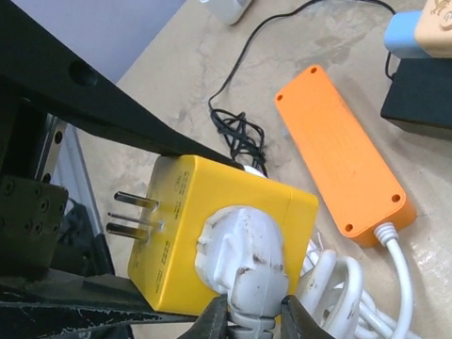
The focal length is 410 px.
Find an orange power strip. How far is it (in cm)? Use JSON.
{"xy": [365, 199], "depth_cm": 28.2}
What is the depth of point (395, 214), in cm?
27.1
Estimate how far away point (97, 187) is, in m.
0.543
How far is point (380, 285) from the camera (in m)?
0.285
